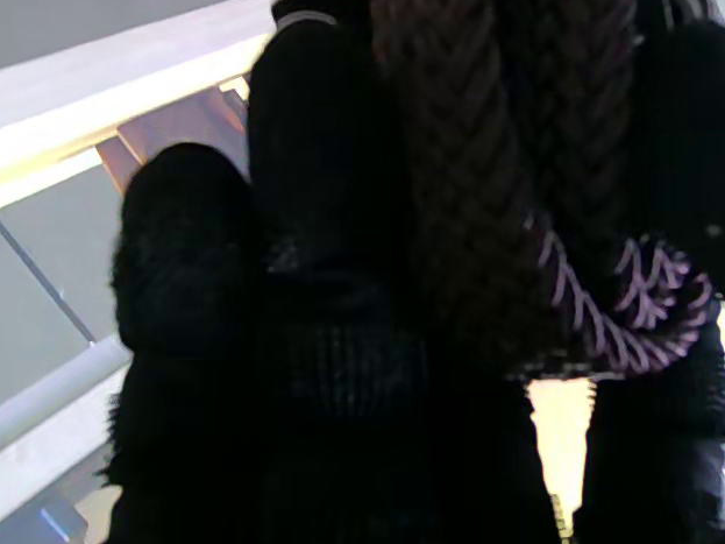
From where the camera is, is the surface at [126, 100] the more distant one compared to the surface at [503, 167]?
Answer:
yes
Tell me which of the surface at [208, 197] and the surface at [58, 106] is more distant from the lens.
Answer:
The surface at [58, 106] is the more distant one.
Tell me how far into the scene the surface at [35, 66] sits, measured from the camera.
Answer:
Close to 15.5 inches.
